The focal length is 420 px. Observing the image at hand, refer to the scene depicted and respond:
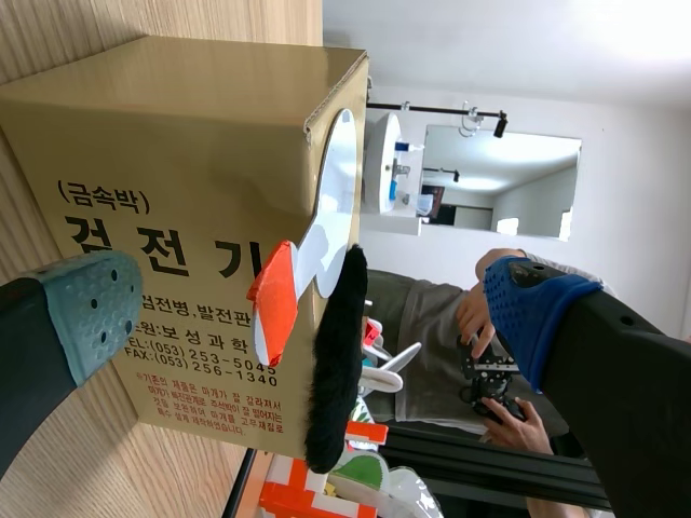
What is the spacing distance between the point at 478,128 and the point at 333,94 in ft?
8.397

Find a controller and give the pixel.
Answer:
(486, 362)

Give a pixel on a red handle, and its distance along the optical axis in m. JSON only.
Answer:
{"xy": [273, 301], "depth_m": 0.095}

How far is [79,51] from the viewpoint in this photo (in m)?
0.158

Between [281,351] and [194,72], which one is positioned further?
[194,72]

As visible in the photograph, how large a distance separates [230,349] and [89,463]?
97 mm

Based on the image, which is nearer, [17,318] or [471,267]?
[17,318]

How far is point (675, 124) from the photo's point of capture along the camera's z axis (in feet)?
7.447

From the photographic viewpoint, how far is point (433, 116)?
8.217ft

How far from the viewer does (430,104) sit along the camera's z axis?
2476 mm

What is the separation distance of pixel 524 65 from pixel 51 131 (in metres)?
2.290

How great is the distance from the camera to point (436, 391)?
0.983 metres

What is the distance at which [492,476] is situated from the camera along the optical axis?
2.508 ft

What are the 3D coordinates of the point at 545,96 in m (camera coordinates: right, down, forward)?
(1.081, -0.892, 2.326)

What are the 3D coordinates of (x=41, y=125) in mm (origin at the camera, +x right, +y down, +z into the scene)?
(-93, -40, 126)

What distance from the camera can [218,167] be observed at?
0.121m

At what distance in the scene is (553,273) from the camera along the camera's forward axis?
0.299 ft

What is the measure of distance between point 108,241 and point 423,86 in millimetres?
2545

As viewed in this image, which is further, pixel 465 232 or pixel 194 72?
pixel 465 232
